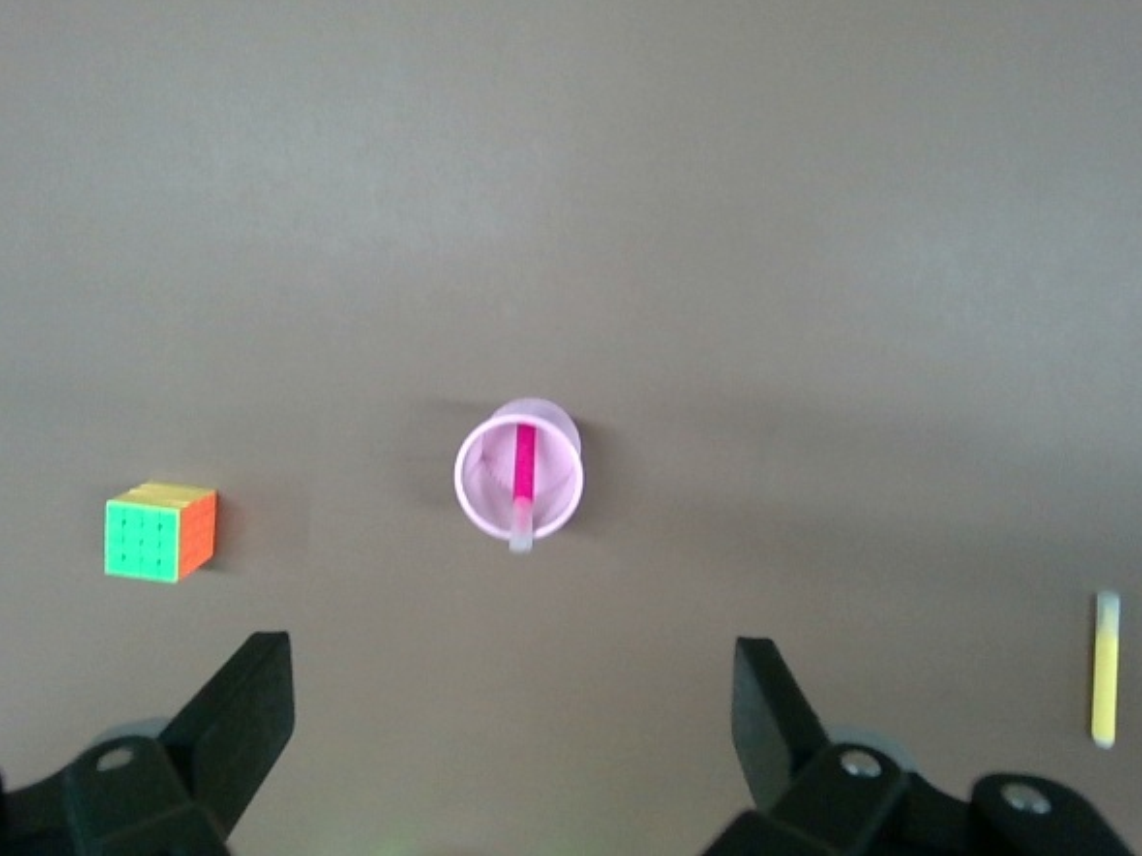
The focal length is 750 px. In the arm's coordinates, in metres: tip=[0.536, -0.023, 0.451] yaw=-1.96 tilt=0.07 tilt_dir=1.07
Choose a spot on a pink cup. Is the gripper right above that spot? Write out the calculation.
Pink cup: pixel (558, 492)
Where the gripper would land: (585, 430)
Offset right in the picture ~ -0.021 m
Offset up in the picture ~ -0.044 m
Picture right, in the arm's axes = (cos(yaw), sin(yaw)) = (cos(-1.96), sin(-1.96)) = (-0.379, -0.925)
Picture up, in the arm's axes = (-sin(yaw), cos(yaw)) = (0.925, -0.379)
Move = offset right * picture right + offset up * picture up = -0.021 * (-0.379, -0.925) + (-0.044) * (0.925, -0.379) = (-0.033, 0.036) m
Target = tip + move = (0.536, -0.023) + (-0.033, 0.036) = (0.503, 0.013) m
Length of the move = sqrt((-0.033)**2 + 0.036**2) = 0.049 m
Lined up (within 0.02 m)? 0.049 >= 0.02, so no
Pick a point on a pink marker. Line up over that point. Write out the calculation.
Pink marker: pixel (527, 438)
Where the gripper would land: (585, 430)
Offset right in the picture ~ -0.043 m
Offset up in the picture ~ 0.000 m
Picture right, in the arm's axes = (cos(yaw), sin(yaw)) = (cos(-1.96), sin(-1.96)) = (-0.379, -0.925)
Picture up, in the arm's axes = (-sin(yaw), cos(yaw)) = (0.925, -0.379)
Move = offset right * picture right + offset up * picture up = -0.043 * (-0.379, -0.925) + 0.000 * (0.925, -0.379) = (0.016, 0.040) m
Target = tip + move = (0.536, -0.023) + (0.016, 0.040) = (0.552, 0.017) m
Length of the move = sqrt(0.016**2 + 0.040**2) = 0.043 m
Lined up before the move (within 0.02 m)? 0.043 >= 0.02, so no
